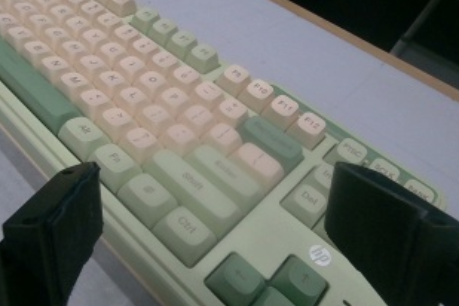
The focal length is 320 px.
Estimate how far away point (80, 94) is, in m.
0.174
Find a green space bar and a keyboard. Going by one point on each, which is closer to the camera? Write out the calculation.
Green space bar: pixel (54, 109), depth ≈ 16.4 cm
Keyboard: pixel (101, 85), depth ≈ 18.7 cm
Depths: 16.4 < 18.7
Answer: green space bar
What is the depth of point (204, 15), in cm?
34.9
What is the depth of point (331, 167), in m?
0.169
